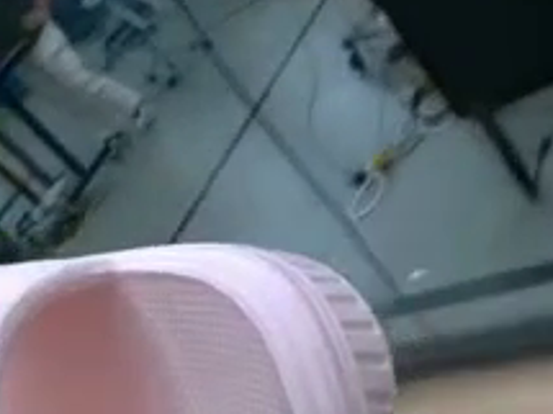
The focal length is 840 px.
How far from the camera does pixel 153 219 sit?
3963 millimetres

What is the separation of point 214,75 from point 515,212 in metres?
3.118

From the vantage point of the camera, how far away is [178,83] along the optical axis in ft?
17.172

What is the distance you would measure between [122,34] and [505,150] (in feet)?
10.684

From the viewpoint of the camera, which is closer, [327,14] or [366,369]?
[366,369]

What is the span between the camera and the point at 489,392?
19.26 inches

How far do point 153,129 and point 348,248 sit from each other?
2731 mm

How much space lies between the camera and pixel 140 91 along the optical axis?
5165mm

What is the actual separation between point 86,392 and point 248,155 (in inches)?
145.44

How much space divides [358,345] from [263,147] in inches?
144.55

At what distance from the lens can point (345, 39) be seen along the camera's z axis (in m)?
3.852

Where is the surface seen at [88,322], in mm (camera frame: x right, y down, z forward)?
(-31, 19, 136)

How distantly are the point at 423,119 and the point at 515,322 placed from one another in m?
2.456

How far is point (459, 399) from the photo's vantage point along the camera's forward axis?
1.645 feet

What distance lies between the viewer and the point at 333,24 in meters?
4.247

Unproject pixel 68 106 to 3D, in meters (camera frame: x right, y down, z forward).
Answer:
(-1.198, -0.565, 4.893)

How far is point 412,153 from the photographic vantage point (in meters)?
2.800

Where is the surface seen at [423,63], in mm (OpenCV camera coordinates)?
(437, -422, 2563)

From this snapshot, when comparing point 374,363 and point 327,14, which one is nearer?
point 374,363

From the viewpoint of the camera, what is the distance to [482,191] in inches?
92.37
